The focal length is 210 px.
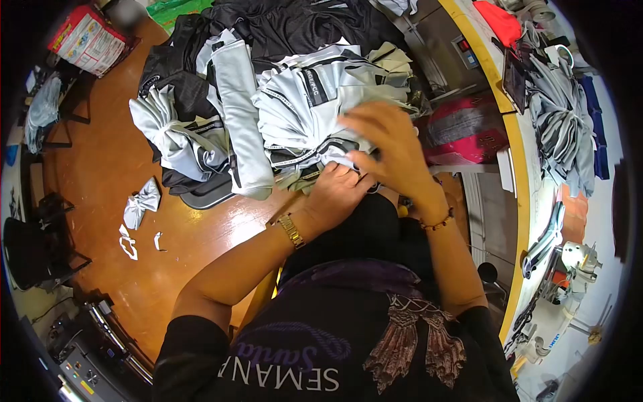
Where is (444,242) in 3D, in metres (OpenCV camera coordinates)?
(0.180, 0.045, 0.237)

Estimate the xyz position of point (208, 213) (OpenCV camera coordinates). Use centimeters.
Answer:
(-48.5, 1.6, 86.0)

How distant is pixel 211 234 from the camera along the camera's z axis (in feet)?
2.85

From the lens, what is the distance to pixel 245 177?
37.0cm

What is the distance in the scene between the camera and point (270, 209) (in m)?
0.90

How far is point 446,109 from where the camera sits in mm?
541

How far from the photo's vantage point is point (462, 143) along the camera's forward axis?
1.728 ft

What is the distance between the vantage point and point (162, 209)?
0.80 meters

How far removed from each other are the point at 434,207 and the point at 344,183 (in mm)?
136

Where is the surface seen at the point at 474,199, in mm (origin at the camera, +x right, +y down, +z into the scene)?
(811, -53, 800)

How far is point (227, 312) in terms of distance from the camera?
25.4 cm

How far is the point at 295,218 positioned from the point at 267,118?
0.19 meters

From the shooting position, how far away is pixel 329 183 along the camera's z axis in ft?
1.01

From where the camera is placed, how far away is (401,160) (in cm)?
22.6

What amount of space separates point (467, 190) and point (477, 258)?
16.38 inches

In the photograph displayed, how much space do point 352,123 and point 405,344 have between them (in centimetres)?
25.6

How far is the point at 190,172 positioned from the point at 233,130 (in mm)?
121

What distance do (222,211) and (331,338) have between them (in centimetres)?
82.2
